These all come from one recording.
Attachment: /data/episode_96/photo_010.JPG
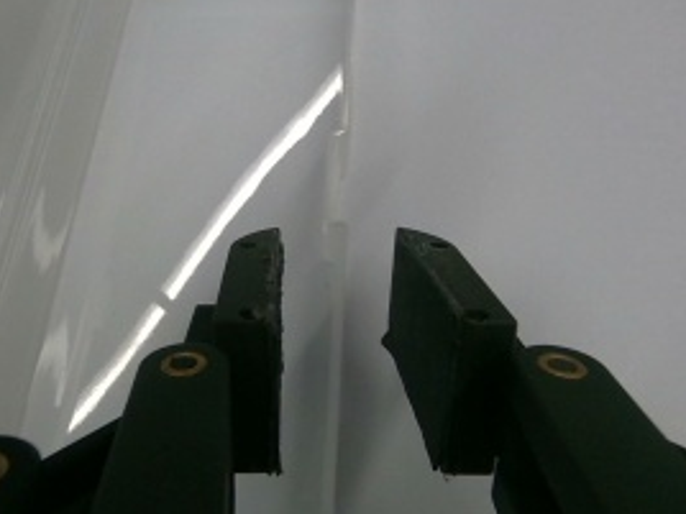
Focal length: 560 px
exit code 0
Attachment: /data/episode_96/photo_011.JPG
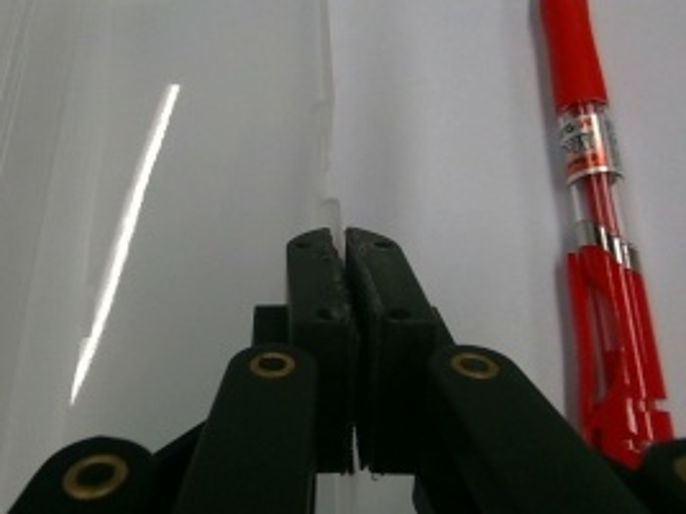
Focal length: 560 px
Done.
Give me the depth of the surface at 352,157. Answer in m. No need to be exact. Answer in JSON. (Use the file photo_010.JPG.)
{"result_m": 0.14}
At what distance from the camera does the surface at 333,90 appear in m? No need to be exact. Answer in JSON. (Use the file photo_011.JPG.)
{"result_m": 0.15}
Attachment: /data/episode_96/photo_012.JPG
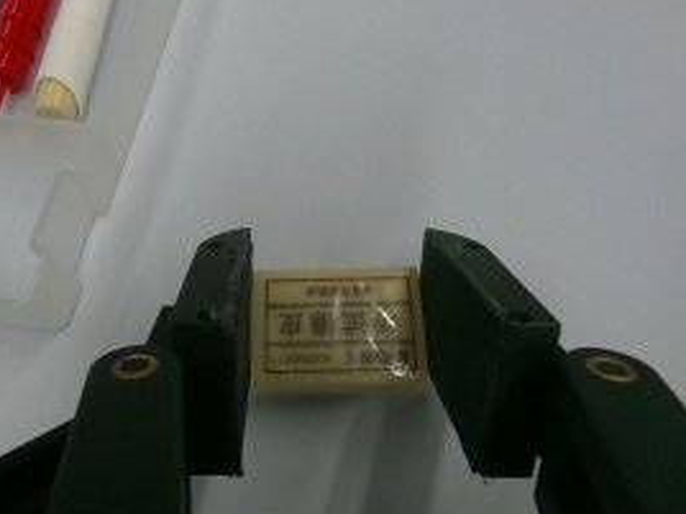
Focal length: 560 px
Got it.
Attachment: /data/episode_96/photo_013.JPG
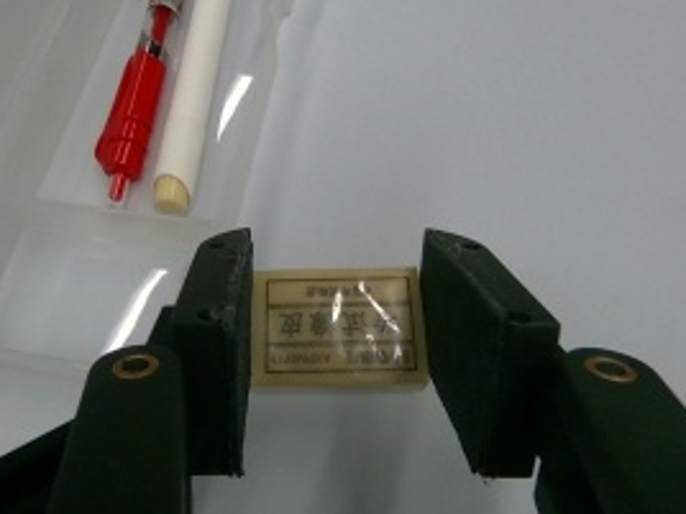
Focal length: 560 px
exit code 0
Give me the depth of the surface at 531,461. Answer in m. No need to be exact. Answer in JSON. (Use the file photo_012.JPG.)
{"result_m": 0.08}
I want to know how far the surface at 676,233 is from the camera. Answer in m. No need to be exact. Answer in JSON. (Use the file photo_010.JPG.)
{"result_m": 0.13}
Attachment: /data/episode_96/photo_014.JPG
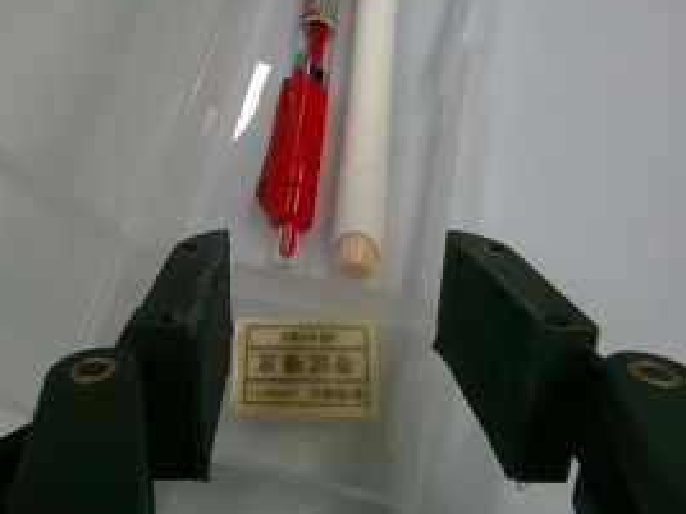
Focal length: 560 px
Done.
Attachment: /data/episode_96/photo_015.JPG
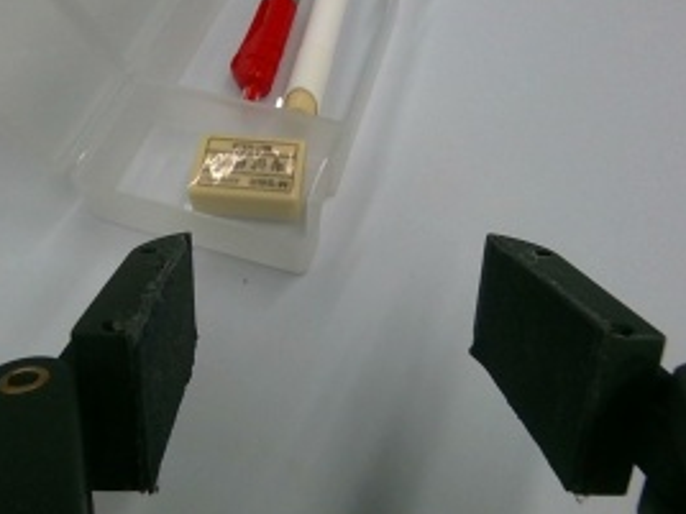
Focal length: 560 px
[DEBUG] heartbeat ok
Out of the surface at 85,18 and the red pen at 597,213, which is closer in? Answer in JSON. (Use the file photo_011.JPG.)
{"result": "red pen at 597,213"}
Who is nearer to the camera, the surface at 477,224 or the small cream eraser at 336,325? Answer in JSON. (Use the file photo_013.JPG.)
{"result": "small cream eraser at 336,325"}
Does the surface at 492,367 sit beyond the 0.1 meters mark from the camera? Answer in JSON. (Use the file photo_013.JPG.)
{"result": false}
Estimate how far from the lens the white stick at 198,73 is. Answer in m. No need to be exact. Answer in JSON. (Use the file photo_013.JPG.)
{"result_m": 0.17}
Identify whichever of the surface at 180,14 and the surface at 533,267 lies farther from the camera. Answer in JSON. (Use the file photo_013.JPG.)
{"result": "surface at 180,14"}
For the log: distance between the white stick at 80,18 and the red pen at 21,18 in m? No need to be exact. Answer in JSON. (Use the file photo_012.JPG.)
{"result_m": 0.02}
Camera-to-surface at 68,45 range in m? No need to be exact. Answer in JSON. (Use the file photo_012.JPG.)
{"result_m": 0.13}
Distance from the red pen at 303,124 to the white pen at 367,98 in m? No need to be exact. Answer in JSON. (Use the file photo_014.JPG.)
{"result_m": 0.02}
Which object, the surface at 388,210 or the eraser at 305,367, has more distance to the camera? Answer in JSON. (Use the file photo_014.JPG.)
{"result": "surface at 388,210"}
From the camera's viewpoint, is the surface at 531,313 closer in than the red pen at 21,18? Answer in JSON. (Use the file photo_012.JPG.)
{"result": true}
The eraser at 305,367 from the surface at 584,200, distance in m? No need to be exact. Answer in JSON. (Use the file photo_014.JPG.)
{"result_m": 0.09}
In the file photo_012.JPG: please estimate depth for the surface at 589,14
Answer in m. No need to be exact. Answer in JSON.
{"result_m": 0.15}
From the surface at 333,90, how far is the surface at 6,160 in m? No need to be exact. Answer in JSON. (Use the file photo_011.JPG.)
{"result_m": 0.10}
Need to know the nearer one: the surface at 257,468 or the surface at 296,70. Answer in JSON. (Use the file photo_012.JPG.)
{"result": "surface at 257,468"}
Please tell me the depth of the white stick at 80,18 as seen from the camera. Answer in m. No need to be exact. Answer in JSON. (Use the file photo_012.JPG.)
{"result_m": 0.14}
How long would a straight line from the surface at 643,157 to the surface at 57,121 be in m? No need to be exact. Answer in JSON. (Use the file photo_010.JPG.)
{"result_m": 0.14}
